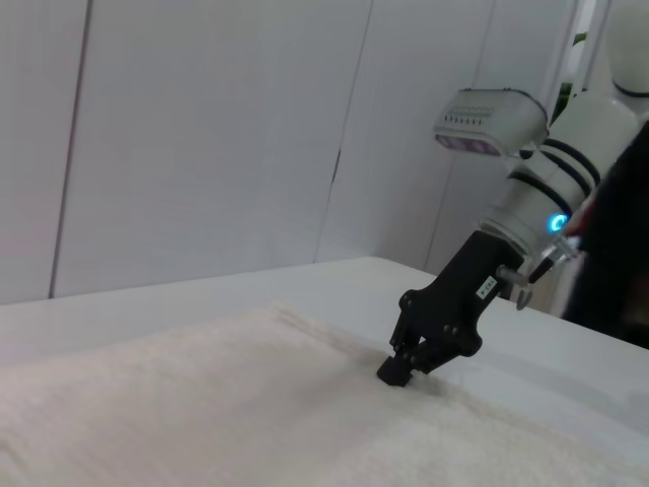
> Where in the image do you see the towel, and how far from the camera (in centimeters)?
(204, 407), 43 cm
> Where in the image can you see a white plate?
not in view
